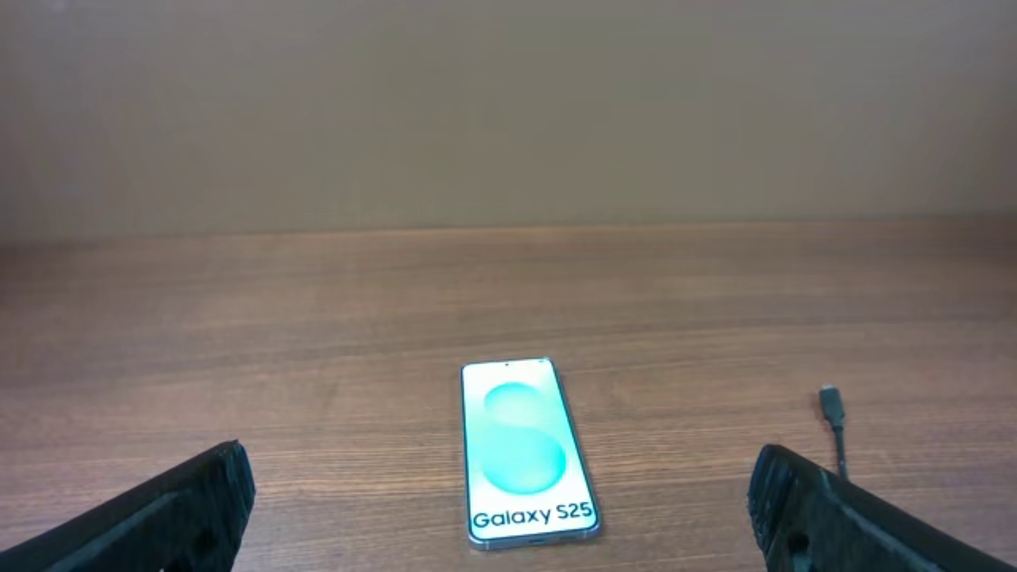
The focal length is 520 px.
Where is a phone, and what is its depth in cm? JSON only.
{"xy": [531, 502], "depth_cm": 28.3}
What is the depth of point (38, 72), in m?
0.501
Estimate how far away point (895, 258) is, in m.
0.554
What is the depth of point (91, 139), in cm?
53.7
